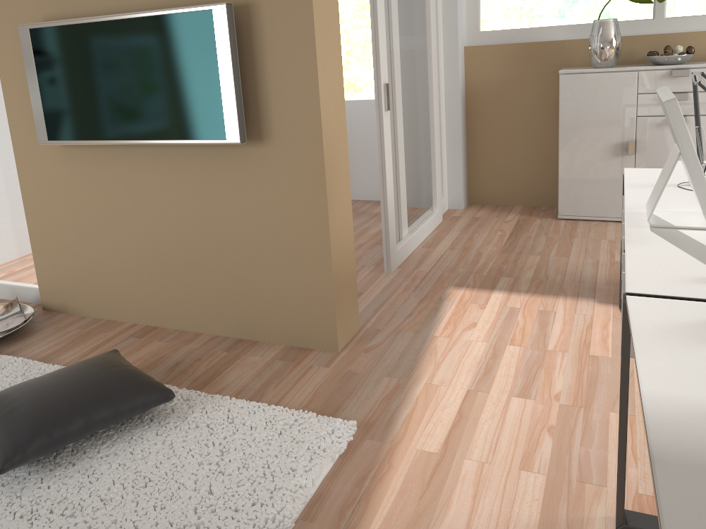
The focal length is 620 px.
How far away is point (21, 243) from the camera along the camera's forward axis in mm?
3594

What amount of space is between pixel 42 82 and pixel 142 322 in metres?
1.29

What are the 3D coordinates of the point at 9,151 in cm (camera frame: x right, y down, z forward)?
(-191, -63, 340)

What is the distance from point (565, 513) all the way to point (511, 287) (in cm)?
171

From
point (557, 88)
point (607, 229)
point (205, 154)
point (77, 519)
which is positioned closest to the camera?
point (77, 519)

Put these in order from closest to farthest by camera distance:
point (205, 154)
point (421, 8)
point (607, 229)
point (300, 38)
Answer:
point (300, 38), point (205, 154), point (421, 8), point (607, 229)

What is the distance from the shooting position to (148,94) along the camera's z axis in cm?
266

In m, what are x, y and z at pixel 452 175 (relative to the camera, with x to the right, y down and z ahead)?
(0.81, -0.72, 5.00)

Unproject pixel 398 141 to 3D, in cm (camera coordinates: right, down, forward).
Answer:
(28, -76, 378)

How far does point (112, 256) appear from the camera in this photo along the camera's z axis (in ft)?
10.6

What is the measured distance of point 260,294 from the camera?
2923 mm

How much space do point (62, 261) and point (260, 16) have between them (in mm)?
1809

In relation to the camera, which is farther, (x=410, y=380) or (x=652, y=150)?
(x=652, y=150)

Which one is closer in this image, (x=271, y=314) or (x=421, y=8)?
(x=271, y=314)

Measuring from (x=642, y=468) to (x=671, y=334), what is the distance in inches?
34.1

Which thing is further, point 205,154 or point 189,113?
point 205,154

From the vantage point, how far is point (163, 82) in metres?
2.61

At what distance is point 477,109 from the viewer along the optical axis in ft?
16.2

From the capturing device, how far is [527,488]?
1.96m

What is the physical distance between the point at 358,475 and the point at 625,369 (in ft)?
2.97

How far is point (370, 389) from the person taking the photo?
254 cm

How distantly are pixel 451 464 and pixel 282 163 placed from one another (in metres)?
1.36

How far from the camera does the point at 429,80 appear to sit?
4.32m
